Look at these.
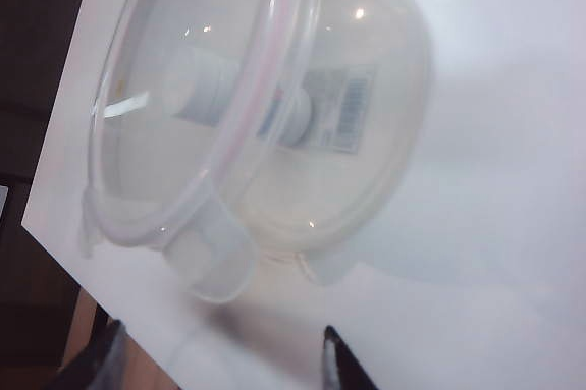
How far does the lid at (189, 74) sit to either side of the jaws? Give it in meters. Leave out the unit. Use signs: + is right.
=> -0.027
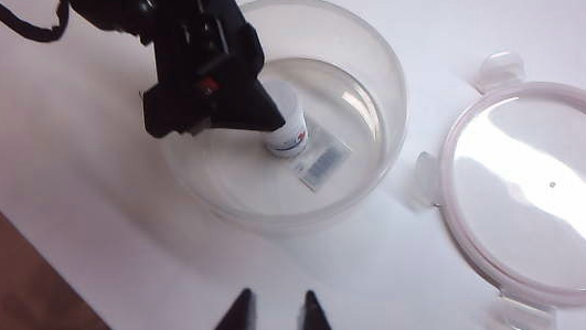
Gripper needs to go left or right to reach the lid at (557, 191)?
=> right
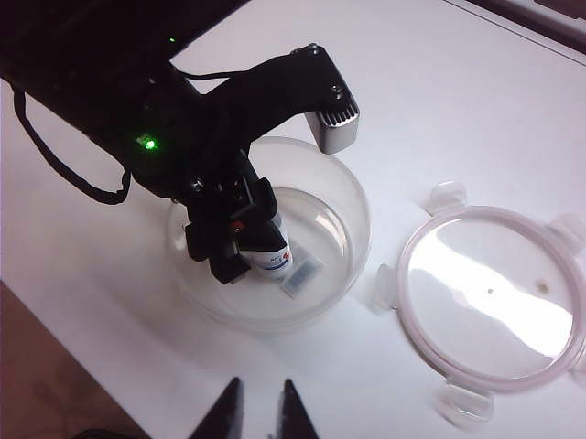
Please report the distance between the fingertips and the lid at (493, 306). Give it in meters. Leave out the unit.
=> 0.304
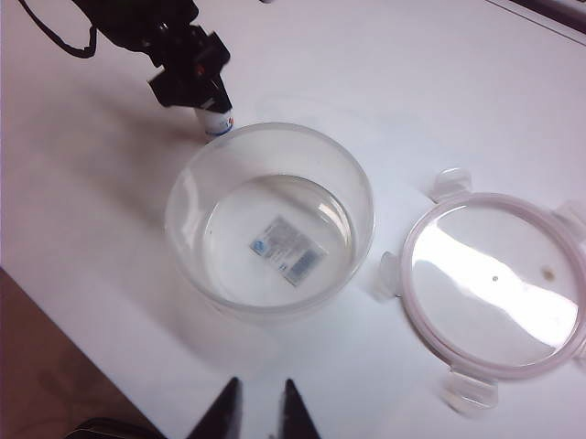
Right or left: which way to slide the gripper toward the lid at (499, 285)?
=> right
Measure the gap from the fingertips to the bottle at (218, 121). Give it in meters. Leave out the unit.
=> 0.325
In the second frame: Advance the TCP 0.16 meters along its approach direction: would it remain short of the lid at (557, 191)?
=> yes
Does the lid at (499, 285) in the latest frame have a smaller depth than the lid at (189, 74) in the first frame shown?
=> no
